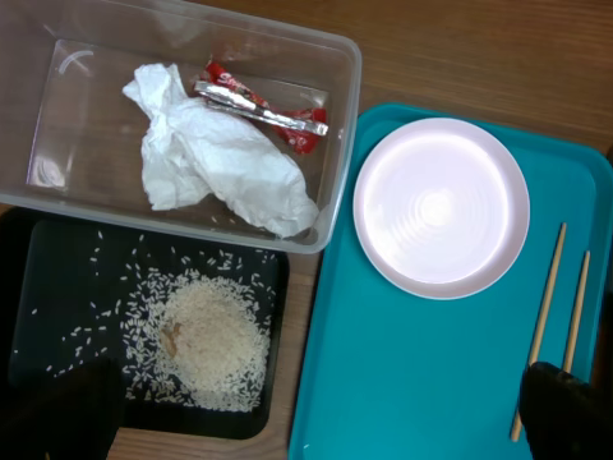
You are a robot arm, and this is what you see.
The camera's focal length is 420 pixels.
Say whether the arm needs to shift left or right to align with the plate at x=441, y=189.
I'm going with right.

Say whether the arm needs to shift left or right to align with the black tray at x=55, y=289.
I'm going with left.

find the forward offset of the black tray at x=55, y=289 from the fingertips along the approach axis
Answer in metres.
Something like 0.269 metres.

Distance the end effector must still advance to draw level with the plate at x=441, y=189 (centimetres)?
That'd be 34.9 centimetres.

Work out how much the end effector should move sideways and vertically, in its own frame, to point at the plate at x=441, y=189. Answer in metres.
Go 0.123 metres right and 0.083 metres down.

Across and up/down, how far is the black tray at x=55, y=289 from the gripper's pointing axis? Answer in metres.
You'd move 0.268 metres left and 0.158 metres down.

